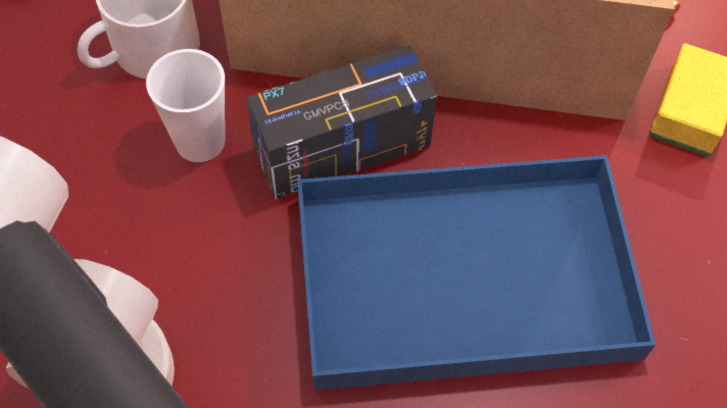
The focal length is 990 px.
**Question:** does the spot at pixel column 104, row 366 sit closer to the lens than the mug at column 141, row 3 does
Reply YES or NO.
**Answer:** YES

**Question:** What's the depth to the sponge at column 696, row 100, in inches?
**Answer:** 37.4

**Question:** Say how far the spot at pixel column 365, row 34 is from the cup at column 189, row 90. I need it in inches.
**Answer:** 6.8

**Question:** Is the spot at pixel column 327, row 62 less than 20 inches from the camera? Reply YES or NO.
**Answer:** NO

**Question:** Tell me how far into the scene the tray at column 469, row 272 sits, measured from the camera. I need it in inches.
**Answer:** 35.5

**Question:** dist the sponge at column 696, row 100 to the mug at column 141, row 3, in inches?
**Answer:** 22.2

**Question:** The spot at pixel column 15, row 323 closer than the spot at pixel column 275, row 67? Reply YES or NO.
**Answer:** YES

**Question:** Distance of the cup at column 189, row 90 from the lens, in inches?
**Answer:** 36.9

